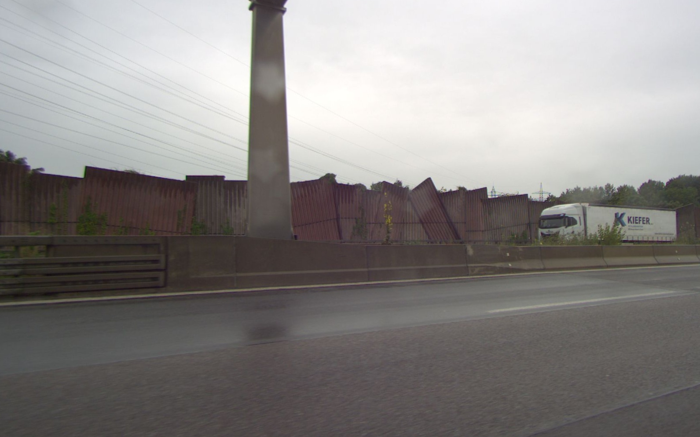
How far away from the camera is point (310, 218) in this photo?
33.8 metres

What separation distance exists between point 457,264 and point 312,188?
71.6ft

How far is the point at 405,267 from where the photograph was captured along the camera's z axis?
484 inches

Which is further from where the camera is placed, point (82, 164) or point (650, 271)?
point (82, 164)

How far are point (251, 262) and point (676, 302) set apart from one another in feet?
29.8

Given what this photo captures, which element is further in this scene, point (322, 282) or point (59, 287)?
point (322, 282)

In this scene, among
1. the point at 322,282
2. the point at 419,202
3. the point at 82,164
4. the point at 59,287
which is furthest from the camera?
the point at 419,202

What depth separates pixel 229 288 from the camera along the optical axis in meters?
9.53

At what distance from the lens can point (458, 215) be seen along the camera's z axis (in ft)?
133

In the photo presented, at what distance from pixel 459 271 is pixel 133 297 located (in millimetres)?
8765

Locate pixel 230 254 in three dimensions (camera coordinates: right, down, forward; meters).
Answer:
(-2.76, 0.81, 10.21)

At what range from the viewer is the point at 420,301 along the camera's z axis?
27.1 ft

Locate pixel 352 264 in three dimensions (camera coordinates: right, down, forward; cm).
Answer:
(8, 119, 1163)

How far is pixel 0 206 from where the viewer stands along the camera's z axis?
26.0m

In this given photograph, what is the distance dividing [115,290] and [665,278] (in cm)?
1401

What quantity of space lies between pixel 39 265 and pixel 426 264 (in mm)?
9186

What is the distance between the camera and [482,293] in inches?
364

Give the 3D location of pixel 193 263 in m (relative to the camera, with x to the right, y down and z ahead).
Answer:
(-3.46, 0.95, 9.76)

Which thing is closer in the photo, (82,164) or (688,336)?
(688,336)

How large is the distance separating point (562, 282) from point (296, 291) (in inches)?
266

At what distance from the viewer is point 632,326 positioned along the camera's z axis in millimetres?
6236

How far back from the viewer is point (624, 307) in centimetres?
764

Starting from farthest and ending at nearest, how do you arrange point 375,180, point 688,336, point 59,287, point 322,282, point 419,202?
point 375,180, point 419,202, point 322,282, point 59,287, point 688,336
